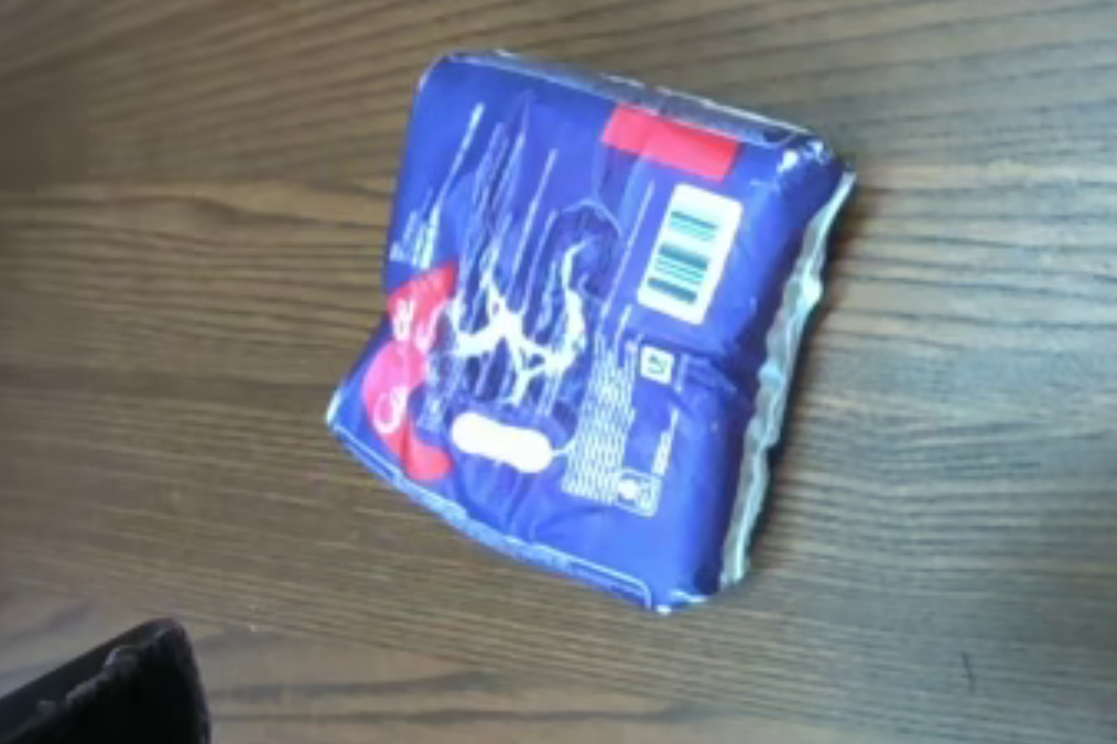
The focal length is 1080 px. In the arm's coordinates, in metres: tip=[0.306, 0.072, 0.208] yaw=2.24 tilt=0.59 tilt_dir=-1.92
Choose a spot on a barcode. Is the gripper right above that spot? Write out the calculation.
Barcode: at (698, 229)
Where the gripper would land: (979, 465)
Offset right in the picture ≈ -0.064 m
Offset up in the picture ≈ 0.062 m
Picture right, in the arm's axes = (cos(yaw), sin(yaw)) = (cos(2.24), sin(2.24)) = (-0.620, 0.784)
Picture up, in the arm's axes = (-sin(yaw), cos(yaw)) = (-0.784, -0.620)
Move = offset right × picture right + offset up × picture up = -0.064 × (-0.620, 0.784) + 0.062 × (-0.784, -0.620) = (-0.009, -0.089) m
Goal = tip + move = (0.306, 0.072) + (-0.009, -0.089) = (0.297, -0.017) m
Length of the move = √((-0.009)² + (-0.089)²) = 0.089 m
Lined up (within 0.02 m)? 0.089 ≥ 0.02, so no
